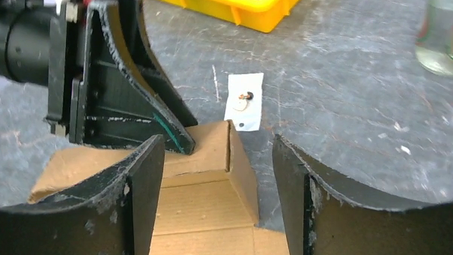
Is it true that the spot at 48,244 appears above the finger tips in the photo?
Nope.
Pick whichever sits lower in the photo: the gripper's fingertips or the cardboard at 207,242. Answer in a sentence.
In the photo, the cardboard at 207,242 appears lower than the gripper's fingertips.
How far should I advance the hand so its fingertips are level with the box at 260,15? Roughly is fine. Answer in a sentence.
Measured along the approach axis, the fingertips are short of the box at 260,15 by 26cm.
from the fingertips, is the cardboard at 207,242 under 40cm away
Yep
